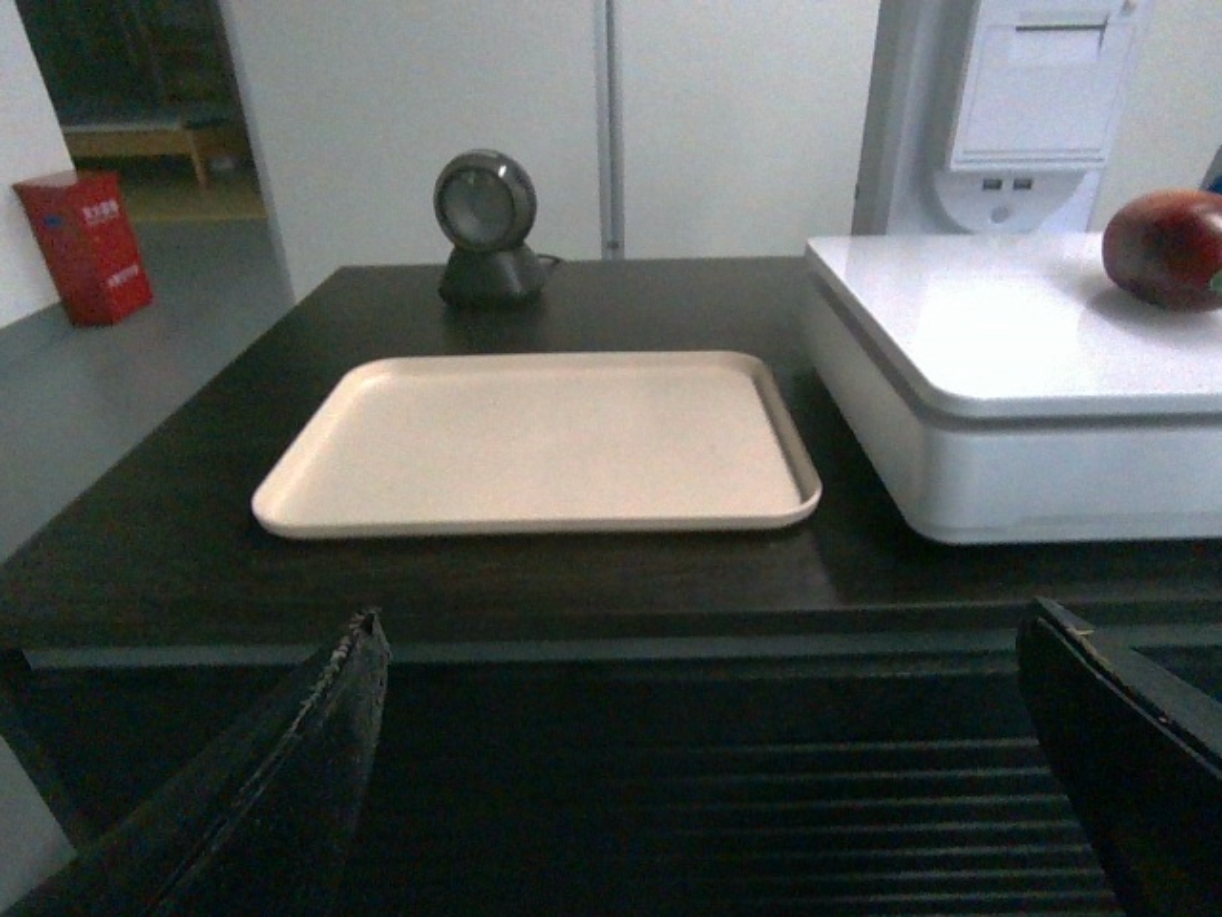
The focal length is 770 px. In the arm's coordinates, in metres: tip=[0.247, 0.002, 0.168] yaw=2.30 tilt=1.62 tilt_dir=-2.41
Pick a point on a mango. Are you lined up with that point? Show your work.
Mango: at (1169, 251)
Going straight down, the gripper lands: below the picture
Gap right in the picture ≈ 0.265 m
Gap up in the picture ≈ 0.313 m
Picture right, in the arm's axes = (cos(yaw), sin(yaw)) = (cos(2.30), sin(2.30)) = (-0.666, 0.746)
Picture up, in the arm's axes = (-sin(yaw), cos(yaw)) = (-0.746, -0.666)
Move = gap right * picture right + gap up * picture up = 0.265 * (-0.666, 0.746) + 0.313 * (-0.746, -0.666) = (-0.410, -0.011) m
New position = tip + move = (0.247, 0.002) + (-0.410, -0.011) = (-0.163, -0.009) m
Distance to move = sqrt((-0.410)^2 + (-0.011)^2) = 0.410 m
Lined up (within 0.02 m)? 0.410 >= 0.02, so no
